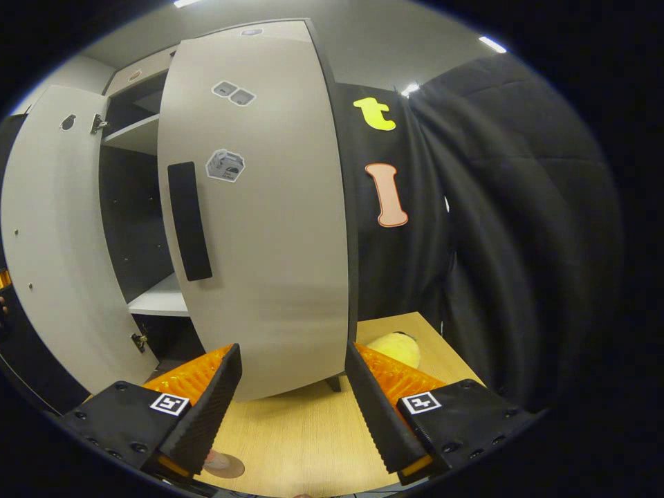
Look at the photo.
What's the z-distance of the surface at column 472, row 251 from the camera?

85.0 cm

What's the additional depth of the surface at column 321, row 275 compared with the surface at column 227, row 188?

9.9 cm

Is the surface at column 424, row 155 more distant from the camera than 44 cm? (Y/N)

Y

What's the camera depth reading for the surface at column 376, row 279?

95.4 cm

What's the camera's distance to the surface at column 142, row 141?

32.7 cm

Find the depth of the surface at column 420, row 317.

89.5 cm

